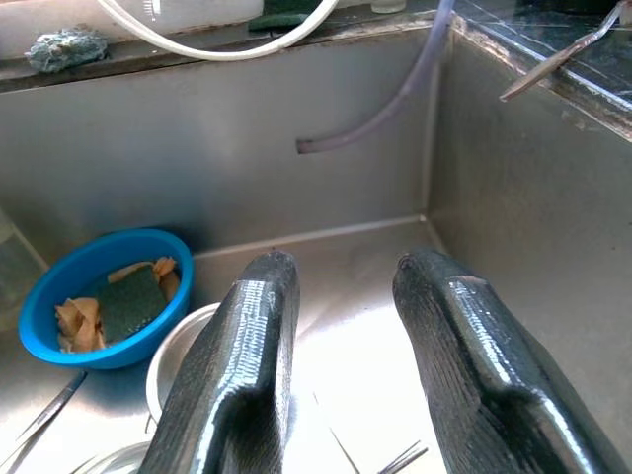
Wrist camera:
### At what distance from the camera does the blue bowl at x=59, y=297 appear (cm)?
~39.4 centimetres

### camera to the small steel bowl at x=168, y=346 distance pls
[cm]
~34.0 centimetres

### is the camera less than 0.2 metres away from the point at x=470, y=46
no

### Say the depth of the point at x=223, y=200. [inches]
~16.7 inches

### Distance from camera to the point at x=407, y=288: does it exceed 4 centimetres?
yes

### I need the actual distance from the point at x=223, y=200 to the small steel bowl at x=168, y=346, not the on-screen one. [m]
~0.160 metres

